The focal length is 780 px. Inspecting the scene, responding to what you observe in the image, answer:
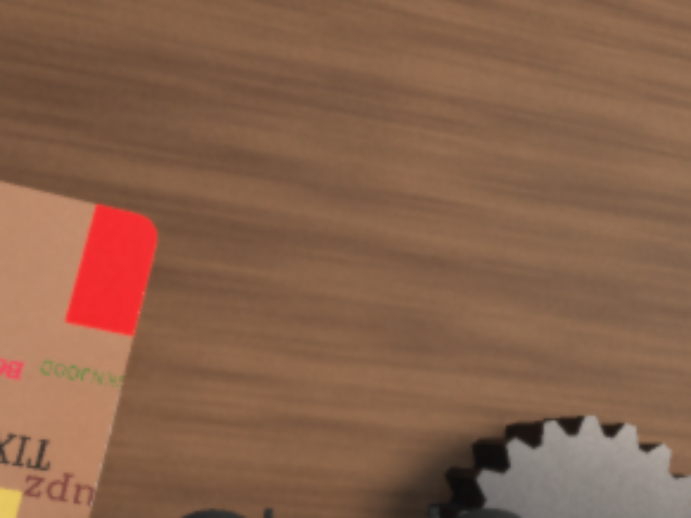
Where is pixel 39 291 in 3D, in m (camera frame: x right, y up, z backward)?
(-0.040, -0.004, -0.102)

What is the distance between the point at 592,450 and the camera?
0.329 feet

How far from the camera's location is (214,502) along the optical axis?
0.333 feet

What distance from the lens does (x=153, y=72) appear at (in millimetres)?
113

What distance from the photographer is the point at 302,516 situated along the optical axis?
0.339 feet

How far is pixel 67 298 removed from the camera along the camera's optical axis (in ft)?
0.34

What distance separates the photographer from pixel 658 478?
0.10 meters

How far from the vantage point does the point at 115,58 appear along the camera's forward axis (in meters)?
0.11

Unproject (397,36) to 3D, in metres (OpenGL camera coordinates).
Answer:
(0.008, 0.034, -0.123)

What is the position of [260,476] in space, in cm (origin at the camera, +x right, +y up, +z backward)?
(-1.1, -2.9, -10.3)

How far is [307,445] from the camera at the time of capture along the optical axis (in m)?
0.11

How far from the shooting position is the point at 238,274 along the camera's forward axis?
0.11m
